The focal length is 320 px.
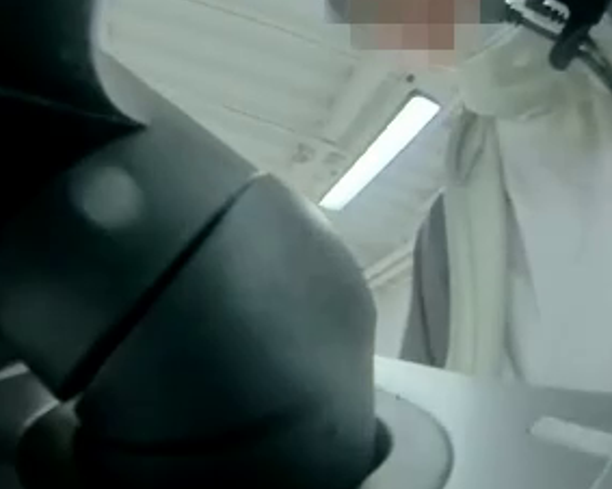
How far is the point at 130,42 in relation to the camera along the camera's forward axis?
160.7 cm

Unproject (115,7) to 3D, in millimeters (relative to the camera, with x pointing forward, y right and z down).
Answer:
(1384, -1081, -1406)

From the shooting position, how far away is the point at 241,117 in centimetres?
218.4

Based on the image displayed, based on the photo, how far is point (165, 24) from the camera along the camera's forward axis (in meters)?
1.525

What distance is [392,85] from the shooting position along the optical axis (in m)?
1.876

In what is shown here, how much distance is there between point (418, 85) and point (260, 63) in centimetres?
99.0

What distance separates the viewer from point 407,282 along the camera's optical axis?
3.508m

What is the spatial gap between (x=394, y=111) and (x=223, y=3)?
3.726ft

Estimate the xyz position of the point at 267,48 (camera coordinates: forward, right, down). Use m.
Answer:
(1.696, -0.186, -1.146)

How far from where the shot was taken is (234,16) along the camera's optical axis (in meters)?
1.504

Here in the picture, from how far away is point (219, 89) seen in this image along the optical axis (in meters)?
1.968

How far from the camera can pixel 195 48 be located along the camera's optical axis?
5.510 feet

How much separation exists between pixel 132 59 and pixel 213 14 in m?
0.692

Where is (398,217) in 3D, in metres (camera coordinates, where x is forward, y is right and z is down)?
(3.094, 0.866, -0.235)

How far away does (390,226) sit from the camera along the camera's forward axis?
10.551 ft

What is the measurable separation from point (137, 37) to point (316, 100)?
1.255 m

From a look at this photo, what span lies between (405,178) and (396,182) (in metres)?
0.085
